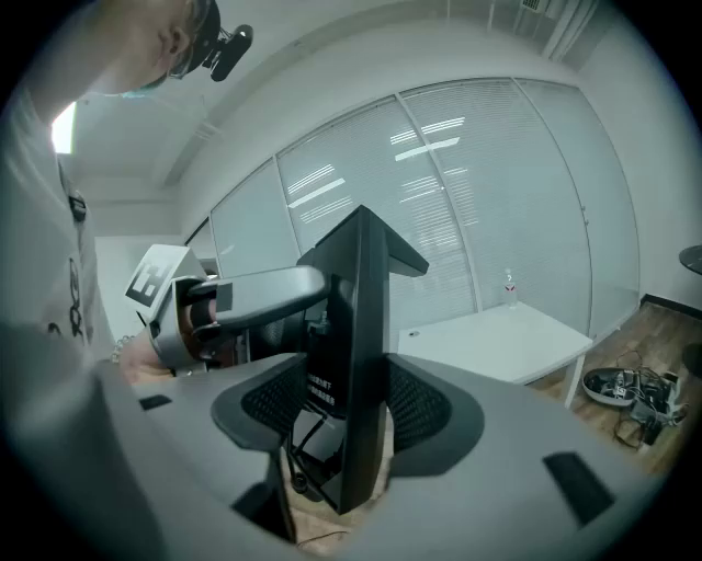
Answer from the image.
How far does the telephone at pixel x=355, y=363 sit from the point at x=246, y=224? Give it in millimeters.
1694 mm.
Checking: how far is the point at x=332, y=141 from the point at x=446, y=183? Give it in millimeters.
867 mm.
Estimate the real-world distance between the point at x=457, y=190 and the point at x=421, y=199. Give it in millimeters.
244 mm.
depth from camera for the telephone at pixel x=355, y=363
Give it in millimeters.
97 mm.
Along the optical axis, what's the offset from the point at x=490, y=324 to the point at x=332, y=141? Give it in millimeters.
303 mm.
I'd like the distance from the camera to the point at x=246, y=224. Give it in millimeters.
1359 mm.
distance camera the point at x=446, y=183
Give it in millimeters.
863 mm.
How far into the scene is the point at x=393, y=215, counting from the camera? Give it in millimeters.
1011 mm.
